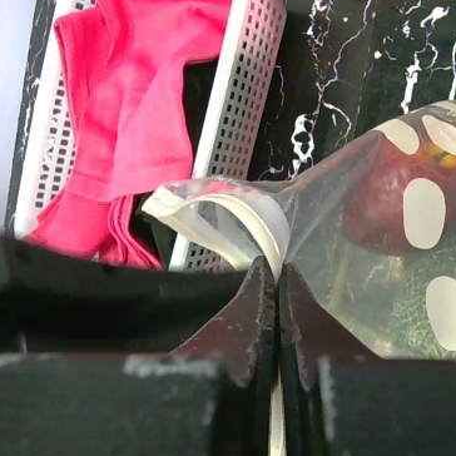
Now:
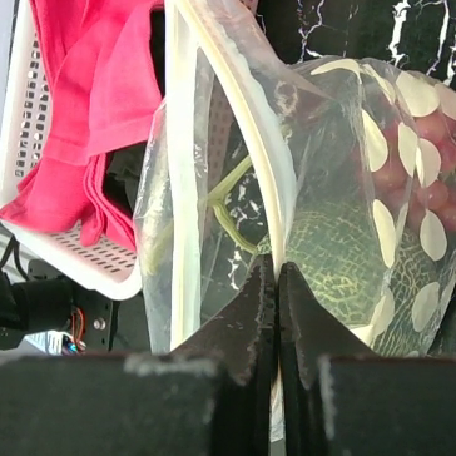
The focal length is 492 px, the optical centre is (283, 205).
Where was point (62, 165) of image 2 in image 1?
[84, 200]
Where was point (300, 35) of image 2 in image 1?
[316, 88]
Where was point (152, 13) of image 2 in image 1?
[184, 67]
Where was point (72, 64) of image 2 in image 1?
[96, 104]
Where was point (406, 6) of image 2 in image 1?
[417, 69]
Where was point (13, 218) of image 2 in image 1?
hidden
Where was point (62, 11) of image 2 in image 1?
[87, 53]
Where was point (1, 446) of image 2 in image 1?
on the gripper
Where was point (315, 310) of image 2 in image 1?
on the gripper
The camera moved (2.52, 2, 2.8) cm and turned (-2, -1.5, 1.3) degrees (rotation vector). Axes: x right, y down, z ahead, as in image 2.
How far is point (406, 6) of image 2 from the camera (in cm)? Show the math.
Match in image 1: (417, 69)
Lens distortion: small
With the camera's turn undone = (417, 69) rotated by (2, 1.5, -1.3) degrees = (429, 46)
Disparity in y = 46 − 6 = 40 px
Pixels from centre = 46 − 205 = -159 px
Depth = (focal length × move down − pixels from centre × move ahead) ÷ disparity = (492 × 2 − (-159) × 2.8) ÷ 40 = (984 − (-445.2)) ÷ 40 = 1429.2 ÷ 40 = 35.7 cm
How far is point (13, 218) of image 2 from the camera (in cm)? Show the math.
Match in image 1: hidden, so can't triangulate
Depth ≈ 48.2 cm
